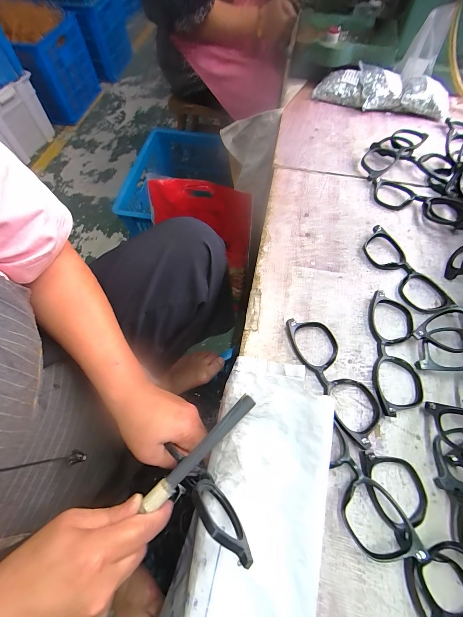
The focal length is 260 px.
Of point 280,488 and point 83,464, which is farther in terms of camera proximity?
point 83,464

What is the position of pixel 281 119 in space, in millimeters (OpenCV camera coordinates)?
(95, -357, 492)

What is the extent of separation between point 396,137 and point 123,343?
21.29 inches

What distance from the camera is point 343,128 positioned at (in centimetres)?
47.8

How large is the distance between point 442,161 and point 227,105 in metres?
0.73

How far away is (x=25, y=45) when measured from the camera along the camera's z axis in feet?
4.53

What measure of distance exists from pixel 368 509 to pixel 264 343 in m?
0.18

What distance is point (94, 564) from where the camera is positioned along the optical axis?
17.1 cm

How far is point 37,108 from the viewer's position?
1.47 meters

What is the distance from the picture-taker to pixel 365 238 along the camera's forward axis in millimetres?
365

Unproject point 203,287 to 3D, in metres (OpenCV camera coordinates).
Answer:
(-0.036, -0.027, 0.335)

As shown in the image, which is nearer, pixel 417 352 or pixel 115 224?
pixel 417 352

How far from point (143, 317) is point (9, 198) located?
0.17 meters

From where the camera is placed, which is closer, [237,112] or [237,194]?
[237,194]

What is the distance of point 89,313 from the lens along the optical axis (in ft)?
0.94

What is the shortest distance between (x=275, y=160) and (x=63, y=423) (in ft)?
1.56

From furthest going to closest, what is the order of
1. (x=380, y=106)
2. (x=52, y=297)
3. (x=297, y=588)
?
(x=380, y=106) → (x=52, y=297) → (x=297, y=588)

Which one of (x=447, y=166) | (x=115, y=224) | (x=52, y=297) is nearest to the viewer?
(x=52, y=297)

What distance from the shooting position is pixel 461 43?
0.45 metres

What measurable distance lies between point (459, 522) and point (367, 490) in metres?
0.08

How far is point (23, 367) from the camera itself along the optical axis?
192 mm

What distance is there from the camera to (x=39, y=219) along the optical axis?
0.22m

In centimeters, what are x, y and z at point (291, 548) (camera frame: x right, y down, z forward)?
(4.9, 19.6, 21.4)
